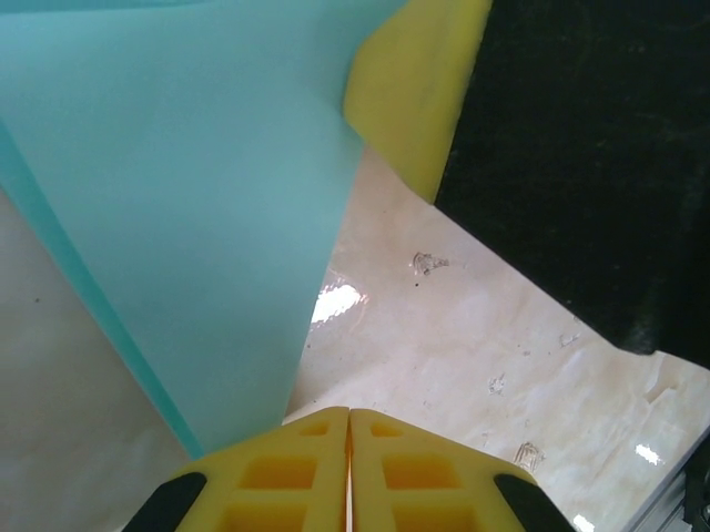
Prompt: Which of the point at (524, 367) or the point at (224, 286) is the shorter distance from the camera?
Response: The point at (224, 286).

Prompt: If you stretched a string from the point at (224, 286) straight to the point at (261, 255), how long would it be? Round it.
Response: 0.01 metres.

Prompt: The point at (516, 486) or the point at (261, 255), which one's closer?
Response: The point at (516, 486).

Prompt: Can you measure the point at (524, 367) to the point at (90, 334)? Round it.
Response: 0.13 metres.

Prompt: Under 0.029 metres from the camera, the point at (58, 22)?
Response: Nope.

